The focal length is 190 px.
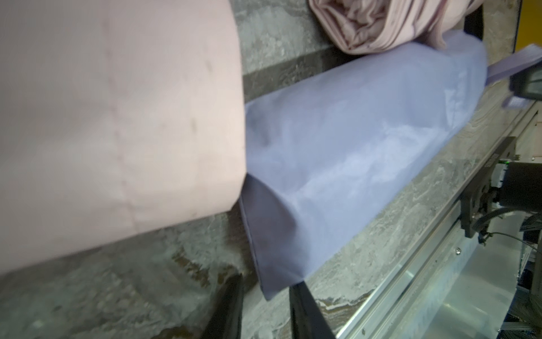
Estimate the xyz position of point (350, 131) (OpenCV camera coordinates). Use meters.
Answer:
(0.033, -0.015, 0.075)

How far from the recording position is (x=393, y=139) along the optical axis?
0.08 metres

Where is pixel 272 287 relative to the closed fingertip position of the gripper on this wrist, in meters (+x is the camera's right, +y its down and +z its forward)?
(0.003, -0.003, -0.011)

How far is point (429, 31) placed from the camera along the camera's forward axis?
9.4cm

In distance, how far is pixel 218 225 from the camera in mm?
87

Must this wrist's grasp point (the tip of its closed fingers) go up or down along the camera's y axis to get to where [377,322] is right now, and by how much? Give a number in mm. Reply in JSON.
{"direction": "down", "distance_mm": 78}

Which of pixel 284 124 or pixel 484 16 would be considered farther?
pixel 484 16

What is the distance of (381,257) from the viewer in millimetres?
164

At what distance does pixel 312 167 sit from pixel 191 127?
4.1cm

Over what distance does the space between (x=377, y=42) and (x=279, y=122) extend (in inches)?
2.23

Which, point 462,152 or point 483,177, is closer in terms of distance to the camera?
point 462,152

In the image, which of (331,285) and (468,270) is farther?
(468,270)

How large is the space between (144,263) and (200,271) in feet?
0.07

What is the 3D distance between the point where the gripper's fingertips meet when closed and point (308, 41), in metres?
0.12

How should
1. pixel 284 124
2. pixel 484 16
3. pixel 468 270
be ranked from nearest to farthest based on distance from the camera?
pixel 284 124 < pixel 484 16 < pixel 468 270

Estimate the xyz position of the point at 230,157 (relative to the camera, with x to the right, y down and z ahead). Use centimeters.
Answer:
(-1.0, -0.4, 5.4)

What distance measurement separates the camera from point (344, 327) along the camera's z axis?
149 mm

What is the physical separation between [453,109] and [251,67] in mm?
113

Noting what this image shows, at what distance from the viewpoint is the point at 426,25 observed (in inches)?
3.50

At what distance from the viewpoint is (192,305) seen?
0.09 m

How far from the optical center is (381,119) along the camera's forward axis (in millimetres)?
82

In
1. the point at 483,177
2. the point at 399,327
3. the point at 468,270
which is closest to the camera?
the point at 399,327

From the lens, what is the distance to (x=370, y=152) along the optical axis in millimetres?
78

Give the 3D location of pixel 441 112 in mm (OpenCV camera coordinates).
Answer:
(93, -30, 100)

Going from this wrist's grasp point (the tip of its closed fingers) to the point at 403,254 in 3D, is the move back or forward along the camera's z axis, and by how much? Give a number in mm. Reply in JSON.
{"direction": "forward", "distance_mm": 89}
